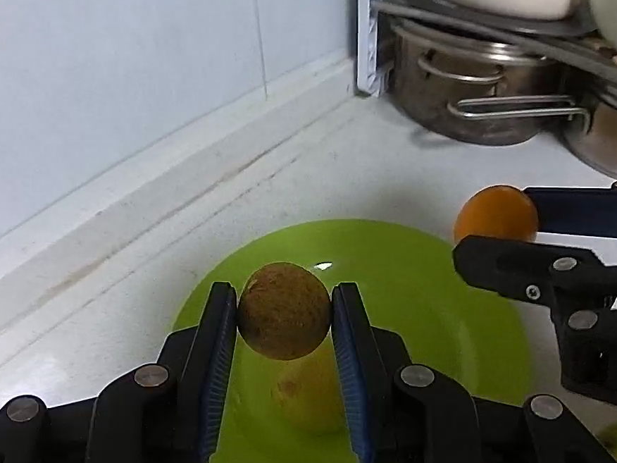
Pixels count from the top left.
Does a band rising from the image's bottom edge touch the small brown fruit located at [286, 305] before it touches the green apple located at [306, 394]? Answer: No.
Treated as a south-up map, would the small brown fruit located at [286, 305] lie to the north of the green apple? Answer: No.
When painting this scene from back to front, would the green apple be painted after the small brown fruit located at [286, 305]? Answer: No.
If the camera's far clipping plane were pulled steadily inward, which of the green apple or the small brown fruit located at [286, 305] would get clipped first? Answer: The green apple.
